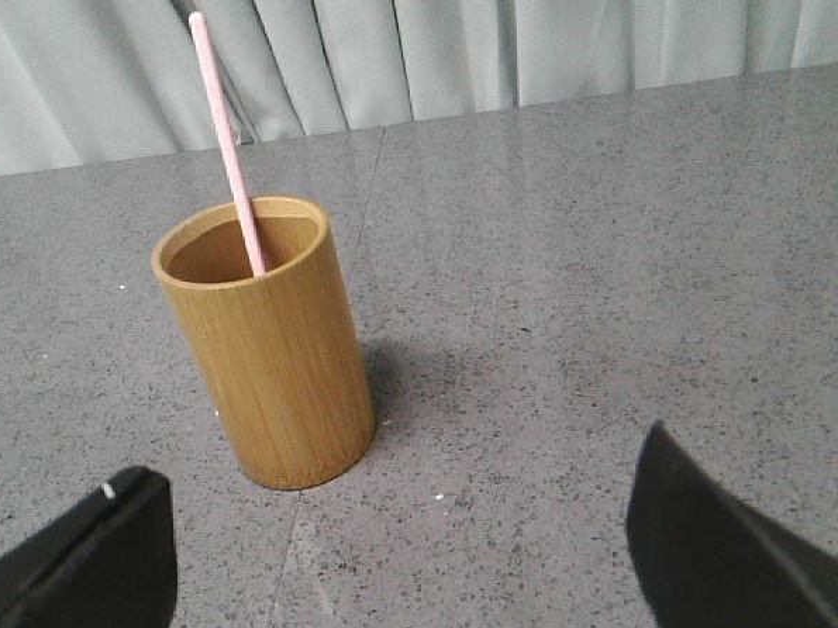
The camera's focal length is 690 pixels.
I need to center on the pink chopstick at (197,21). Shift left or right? Left
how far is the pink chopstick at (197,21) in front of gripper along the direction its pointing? 250 mm
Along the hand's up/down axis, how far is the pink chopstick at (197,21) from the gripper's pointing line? Up by 87 mm
